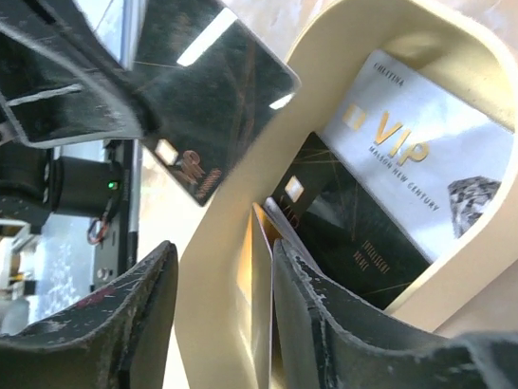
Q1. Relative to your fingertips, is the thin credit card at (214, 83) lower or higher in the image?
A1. In the image, the thin credit card at (214, 83) appears higher than the fingertips.

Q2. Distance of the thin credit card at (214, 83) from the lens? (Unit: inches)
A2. I'd estimate 5.0 inches.

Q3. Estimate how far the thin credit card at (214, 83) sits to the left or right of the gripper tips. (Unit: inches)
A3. 0.1 inches left, approximately.

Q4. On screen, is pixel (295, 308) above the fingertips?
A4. No.

